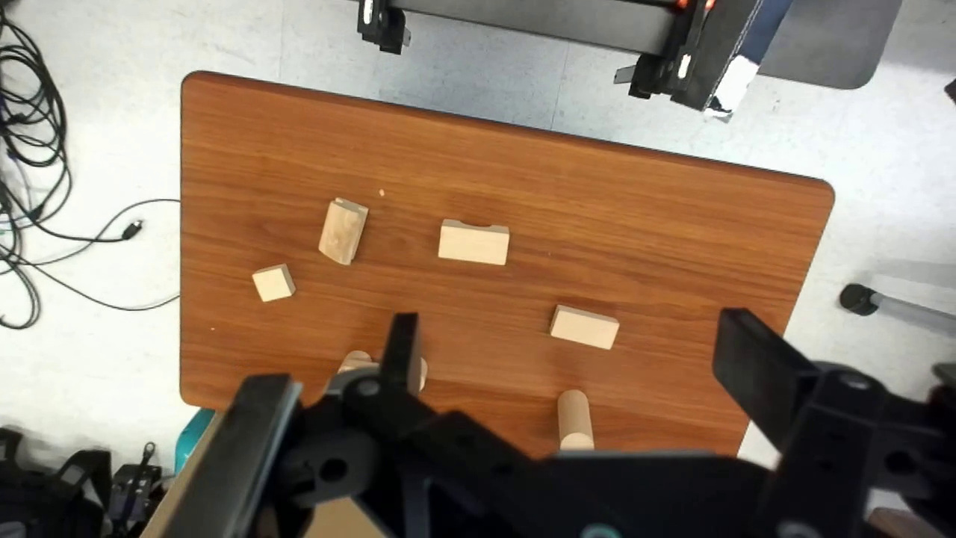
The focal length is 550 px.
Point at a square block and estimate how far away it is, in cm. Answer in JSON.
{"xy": [273, 279], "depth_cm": 52.6}
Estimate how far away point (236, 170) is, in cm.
50.7
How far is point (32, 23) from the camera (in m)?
1.185
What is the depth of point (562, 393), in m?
0.564
